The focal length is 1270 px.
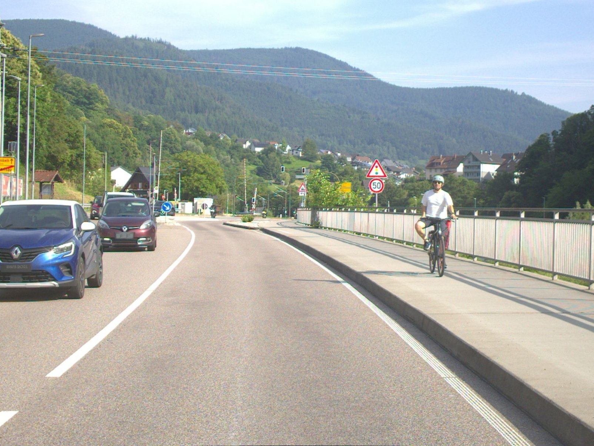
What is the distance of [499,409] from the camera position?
9.37m

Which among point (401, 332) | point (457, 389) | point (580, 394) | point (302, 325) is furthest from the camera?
point (302, 325)

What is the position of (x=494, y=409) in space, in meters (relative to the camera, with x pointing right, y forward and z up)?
(1.44, 9.30, -1.35)

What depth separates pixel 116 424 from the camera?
8.70 meters

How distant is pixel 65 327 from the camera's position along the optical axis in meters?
15.3

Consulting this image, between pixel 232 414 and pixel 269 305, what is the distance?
9516 mm

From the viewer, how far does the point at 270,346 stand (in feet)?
43.8

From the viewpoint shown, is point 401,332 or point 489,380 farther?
point 401,332

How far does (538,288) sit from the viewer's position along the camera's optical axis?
19550 millimetres

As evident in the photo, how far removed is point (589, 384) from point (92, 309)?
32.3 ft

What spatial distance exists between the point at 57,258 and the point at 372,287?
5.87m

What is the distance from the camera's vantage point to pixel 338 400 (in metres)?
9.89

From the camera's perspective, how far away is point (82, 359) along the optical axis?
12256mm

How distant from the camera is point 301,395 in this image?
10.0m

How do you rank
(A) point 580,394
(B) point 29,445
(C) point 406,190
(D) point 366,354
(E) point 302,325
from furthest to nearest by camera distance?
(C) point 406,190 → (E) point 302,325 → (D) point 366,354 → (A) point 580,394 → (B) point 29,445

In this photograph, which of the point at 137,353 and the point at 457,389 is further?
the point at 137,353

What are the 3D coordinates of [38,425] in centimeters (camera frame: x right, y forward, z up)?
(-174, 853, -135)

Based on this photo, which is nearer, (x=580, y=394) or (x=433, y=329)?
(x=580, y=394)

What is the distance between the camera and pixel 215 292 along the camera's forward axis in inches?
829

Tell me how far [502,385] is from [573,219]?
11.0 meters

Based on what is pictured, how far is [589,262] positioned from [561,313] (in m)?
4.92

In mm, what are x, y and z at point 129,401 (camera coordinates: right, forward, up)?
(-1284, 9720, -1351)

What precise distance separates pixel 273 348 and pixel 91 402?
12.5 feet
